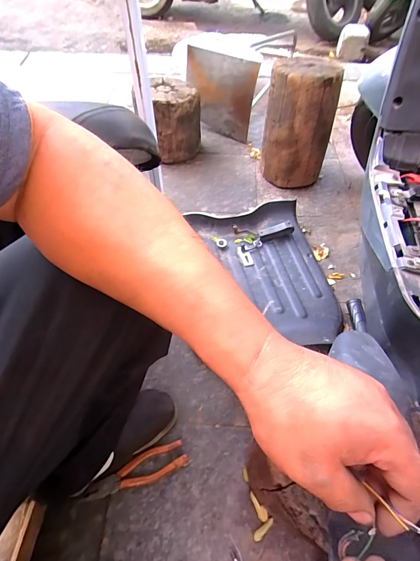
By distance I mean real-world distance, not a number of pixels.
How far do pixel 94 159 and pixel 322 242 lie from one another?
0.810 meters

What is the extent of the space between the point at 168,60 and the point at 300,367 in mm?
1798

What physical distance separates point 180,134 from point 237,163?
0.767 feet

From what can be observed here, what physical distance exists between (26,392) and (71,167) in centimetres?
18.5

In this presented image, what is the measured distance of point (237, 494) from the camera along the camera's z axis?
57.5cm

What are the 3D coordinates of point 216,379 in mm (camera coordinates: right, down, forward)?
(14, 213, 691)

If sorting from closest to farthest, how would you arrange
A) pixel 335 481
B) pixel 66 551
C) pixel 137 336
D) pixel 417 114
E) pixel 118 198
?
pixel 335 481
pixel 118 198
pixel 137 336
pixel 66 551
pixel 417 114

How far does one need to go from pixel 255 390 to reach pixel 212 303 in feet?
0.206

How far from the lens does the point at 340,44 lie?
209.9 cm

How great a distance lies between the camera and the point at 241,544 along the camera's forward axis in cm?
53.6

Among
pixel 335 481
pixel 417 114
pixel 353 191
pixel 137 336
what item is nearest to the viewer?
pixel 335 481

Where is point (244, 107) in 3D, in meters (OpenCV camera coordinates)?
(0.122, -0.610, 1.131)

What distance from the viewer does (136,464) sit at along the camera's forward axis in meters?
0.588

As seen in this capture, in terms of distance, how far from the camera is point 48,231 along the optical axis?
0.241 meters

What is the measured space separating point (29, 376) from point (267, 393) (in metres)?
0.198

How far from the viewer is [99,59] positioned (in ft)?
5.287

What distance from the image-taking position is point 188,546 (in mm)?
533

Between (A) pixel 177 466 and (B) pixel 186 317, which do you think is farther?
(A) pixel 177 466

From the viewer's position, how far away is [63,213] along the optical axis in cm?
22.4

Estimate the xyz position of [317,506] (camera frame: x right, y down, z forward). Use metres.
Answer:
(0.104, 0.218, 0.309)

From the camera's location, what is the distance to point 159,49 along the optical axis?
2.171 m

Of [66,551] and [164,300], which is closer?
[164,300]
